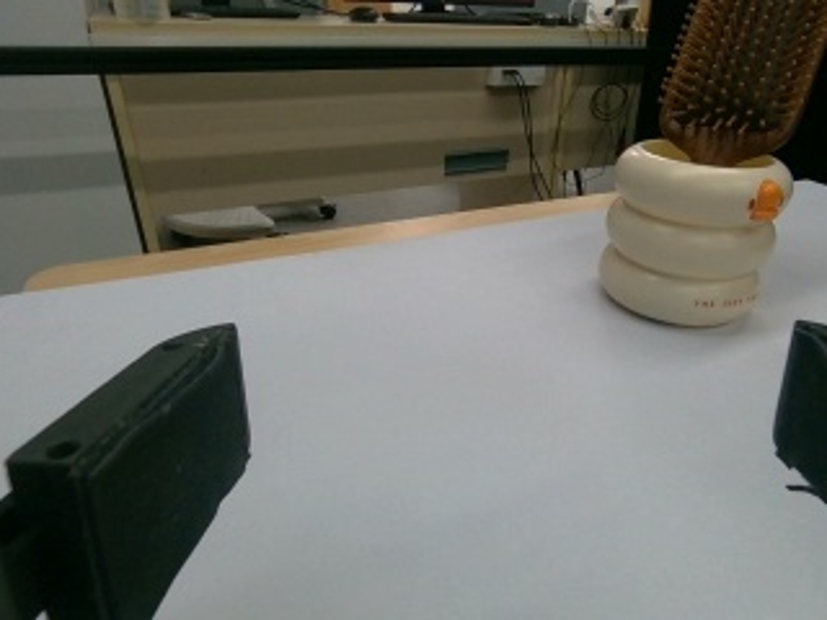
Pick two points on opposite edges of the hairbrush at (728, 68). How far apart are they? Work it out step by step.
True size ≈ 8.1 cm
Opposite edges: (677, 51), (807, 95)
Size in the image = √((807 − 677)² + (95 − 51)²) = 137 px
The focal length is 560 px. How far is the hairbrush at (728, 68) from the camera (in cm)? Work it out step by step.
Depth = focal length × true size ÷ size in the image = 560 × 8.1 ÷ 137 = 33.1 cm
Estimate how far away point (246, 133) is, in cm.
134.5
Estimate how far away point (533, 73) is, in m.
1.567
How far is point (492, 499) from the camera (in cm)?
22.4
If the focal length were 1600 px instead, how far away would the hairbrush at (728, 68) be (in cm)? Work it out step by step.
Depth = focal length × true size ÷ size in the image = 1600 × 8.1 ÷ 137 = 94.6 cm
